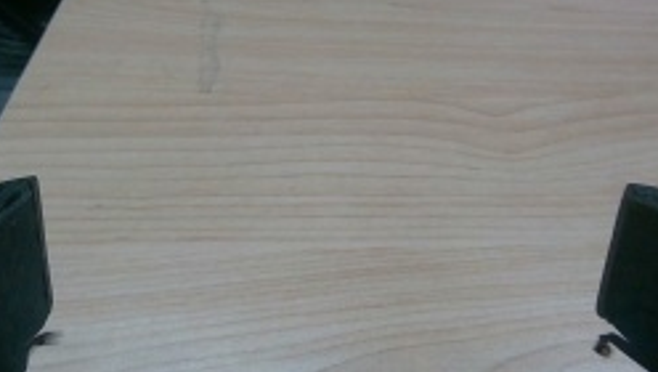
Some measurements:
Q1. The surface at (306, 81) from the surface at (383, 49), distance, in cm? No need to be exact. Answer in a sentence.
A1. A straight line from the surface at (306, 81) to the surface at (383, 49) would be 5 cm long.

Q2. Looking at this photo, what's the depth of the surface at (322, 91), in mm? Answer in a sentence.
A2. From the viewpoint of this photo, the surface at (322, 91) is 250 mm away.

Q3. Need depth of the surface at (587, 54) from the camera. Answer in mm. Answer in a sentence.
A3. From the viewpoint of this photo, the surface at (587, 54) is 298 mm away.

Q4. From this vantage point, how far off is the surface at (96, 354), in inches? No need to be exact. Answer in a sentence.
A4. Along the camera's viewing axis, the surface at (96, 354) is 6 in out.

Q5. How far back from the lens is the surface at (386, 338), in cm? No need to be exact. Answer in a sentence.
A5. In camera coordinates, the surface at (386, 338) has a depth of 16 cm.

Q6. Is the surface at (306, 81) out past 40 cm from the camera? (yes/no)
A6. no

